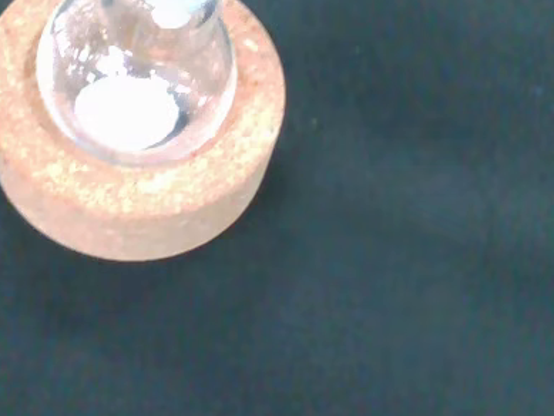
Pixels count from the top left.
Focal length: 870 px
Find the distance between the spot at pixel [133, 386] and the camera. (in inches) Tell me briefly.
About 8.8in from the camera.

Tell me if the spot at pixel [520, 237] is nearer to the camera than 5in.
Nope

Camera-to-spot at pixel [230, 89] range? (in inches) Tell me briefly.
Approximately 9.0in.

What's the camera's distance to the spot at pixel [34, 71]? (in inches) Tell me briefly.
Looks like 8.6in.

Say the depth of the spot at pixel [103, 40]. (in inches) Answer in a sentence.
Its depth is about 8.2in.

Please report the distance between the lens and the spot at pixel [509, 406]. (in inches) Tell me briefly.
Somewhere near 9.5in.

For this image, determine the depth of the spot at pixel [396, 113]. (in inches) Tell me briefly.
Depth: 10.8in.

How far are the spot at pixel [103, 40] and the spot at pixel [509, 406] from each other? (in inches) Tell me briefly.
Somewhere around 5.7in.

